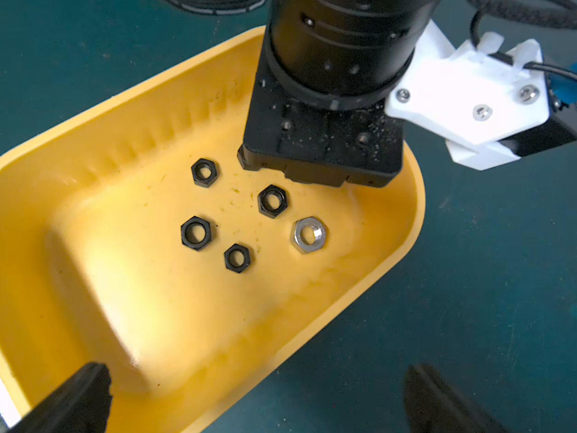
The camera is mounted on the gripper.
**Is the separation between the grey nut @ [320, 233] and the tool tip below 30 centimeters?**
Yes

**The shallow yellow plastic storage box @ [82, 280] left of the gripper?**
Yes

**how much further forward from fingertips to the shallow yellow plastic storage box**
10.7 centimeters along the approach axis.

